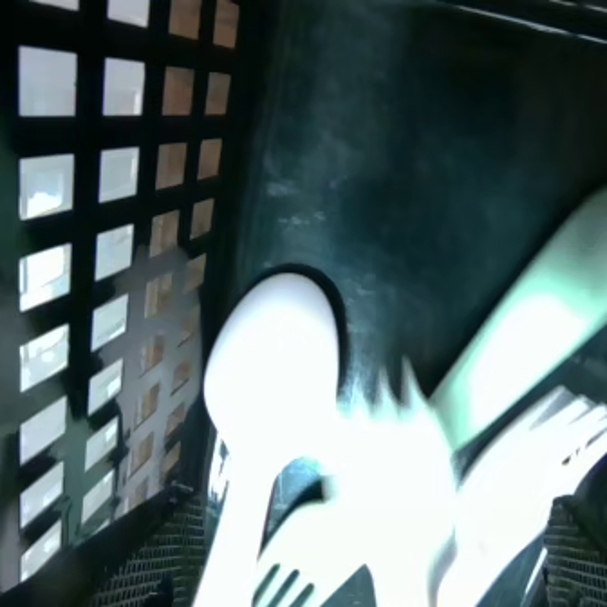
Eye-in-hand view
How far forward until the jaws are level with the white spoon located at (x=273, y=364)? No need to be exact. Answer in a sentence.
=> The approach depth from the fingertips to the white spoon located at (x=273, y=364) is about 56 mm.
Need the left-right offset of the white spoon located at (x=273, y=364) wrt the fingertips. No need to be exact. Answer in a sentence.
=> Measured left/right from the fingertips, the white spoon located at (x=273, y=364) sits 24 mm left.
